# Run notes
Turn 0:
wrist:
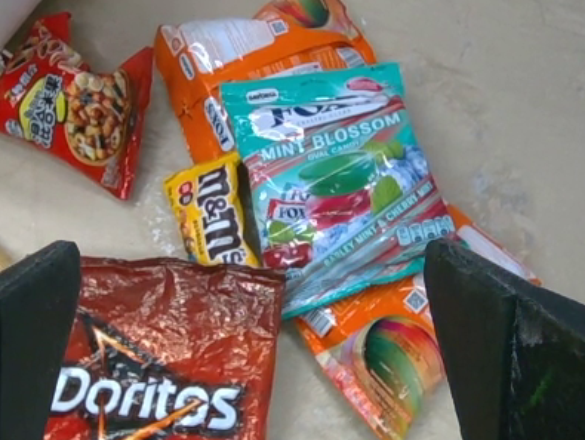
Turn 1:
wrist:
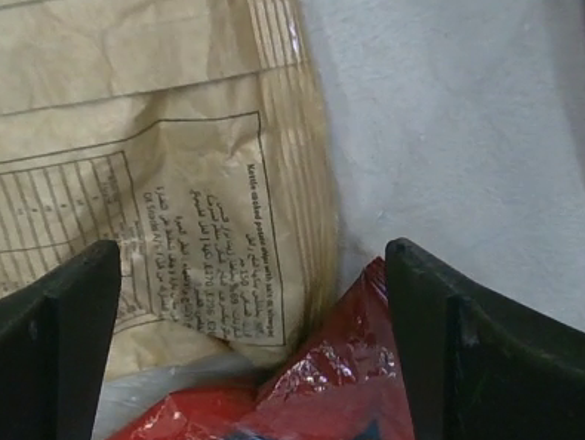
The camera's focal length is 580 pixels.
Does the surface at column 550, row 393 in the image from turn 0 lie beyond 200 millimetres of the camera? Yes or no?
no
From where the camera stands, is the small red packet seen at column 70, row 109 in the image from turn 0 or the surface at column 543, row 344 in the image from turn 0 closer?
the surface at column 543, row 344 in the image from turn 0
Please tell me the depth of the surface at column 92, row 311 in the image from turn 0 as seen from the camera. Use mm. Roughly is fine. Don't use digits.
three hundred eighty millimetres
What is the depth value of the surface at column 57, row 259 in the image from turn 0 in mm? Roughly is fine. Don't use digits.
one hundred thirty-one millimetres
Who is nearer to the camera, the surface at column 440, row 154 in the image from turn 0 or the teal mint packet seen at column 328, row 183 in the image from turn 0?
the teal mint packet seen at column 328, row 183 in the image from turn 0
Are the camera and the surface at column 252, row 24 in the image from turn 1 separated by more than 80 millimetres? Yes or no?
yes
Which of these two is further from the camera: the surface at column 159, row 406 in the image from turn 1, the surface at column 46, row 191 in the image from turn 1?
the surface at column 159, row 406 in the image from turn 1
